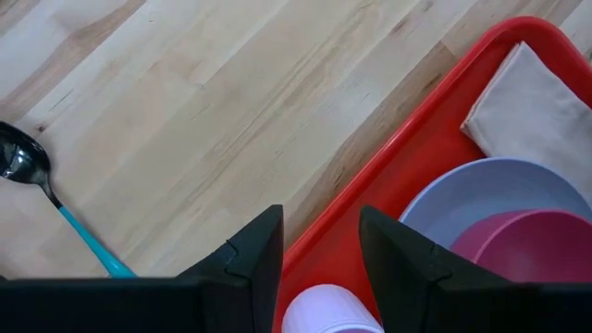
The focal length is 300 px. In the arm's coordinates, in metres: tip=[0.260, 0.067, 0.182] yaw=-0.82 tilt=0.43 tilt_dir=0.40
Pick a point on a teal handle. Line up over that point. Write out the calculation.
Teal handle: pixel (114, 265)
Spot straight below the gripper: (279, 198)
Gap right in the picture ≈ -0.151 m
Gap up in the picture ≈ -0.059 m
Picture right, in the arm's axes = (cos(yaw), sin(yaw)) = (cos(-0.82), sin(-0.82)) = (0.682, -0.731)
Picture up, in the arm's axes = (-sin(yaw), cos(yaw)) = (0.731, 0.682)
Move = gap right × picture right + gap up × picture up = -0.151 × (0.682, -0.731) + (-0.059) × (0.731, 0.682) = (-0.146, 0.070) m
Target = tip + move = (0.260, 0.067) + (-0.146, 0.070) = (0.114, 0.137) m
Distance to move = √((-0.146)² + 0.070²) = 0.162 m
Lined up before the move (within 0.02 m)? 0.162 ≥ 0.02, so no
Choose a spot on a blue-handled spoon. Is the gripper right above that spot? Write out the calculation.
Blue-handled spoon: pixel (25, 166)
Spot straight below the gripper: (279, 198)
Gap right in the picture ≈ -0.215 m
Gap up in the picture ≈ 0.029 m
Picture right, in the arm's axes = (cos(yaw), sin(yaw)) = (cos(-0.82), sin(-0.82)) = (0.682, -0.731)
Picture up, in the arm's axes = (-sin(yaw), cos(yaw)) = (0.731, 0.682)
Move = gap right × picture right + gap up × picture up = -0.215 × (0.682, -0.731) + 0.029 × (0.731, 0.682) = (-0.125, 0.177) m
Target = tip + move = (0.260, 0.067) + (-0.125, 0.177) = (0.135, 0.244) m
Distance to move = √((-0.125)² + 0.177²) = 0.217 m
Lined up (within 0.02 m)? 0.217 ≥ 0.02, so no
